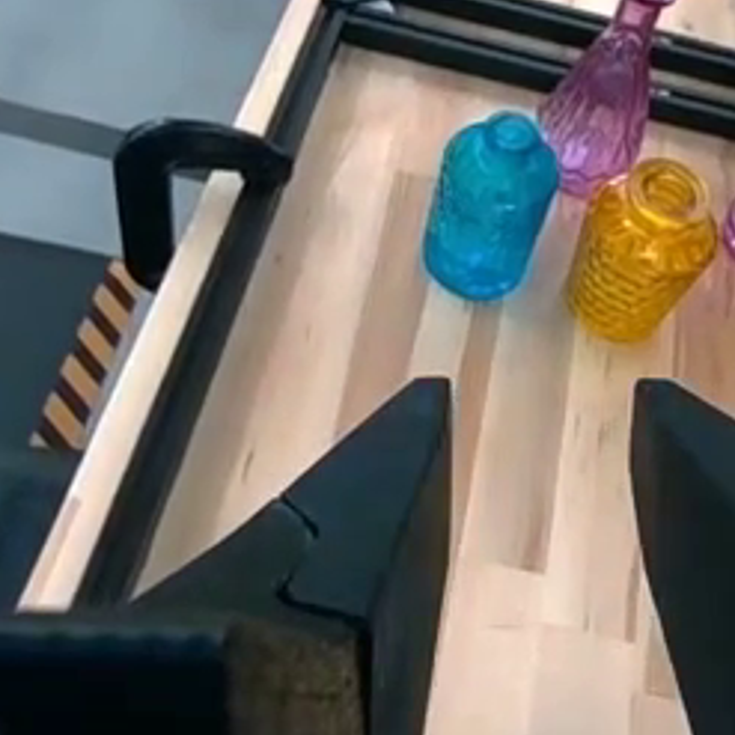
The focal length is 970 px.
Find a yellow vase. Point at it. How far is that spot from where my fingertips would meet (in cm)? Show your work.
Where the fingertips would meet: at (556, 424), depth ≈ 11.0 cm
Yellow vase: at (650, 233), depth ≈ 49.1 cm
Forward = object depth - fingertip depth = 49.1 - 11.0 = 38.1 cm
Right of the fingertips ≈ 8.3 cm
Down from the fingertips ≈ -3.0 cm
Straight-line distance = √(forward² + right² + down²) = √(38.1² + 8.3² + (-3.0)²) = 39.1 cm
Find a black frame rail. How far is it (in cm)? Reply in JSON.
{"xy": [391, 10], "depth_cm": 67.0}
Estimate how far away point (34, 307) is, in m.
1.425
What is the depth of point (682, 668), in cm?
8.9
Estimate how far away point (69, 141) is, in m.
1.666
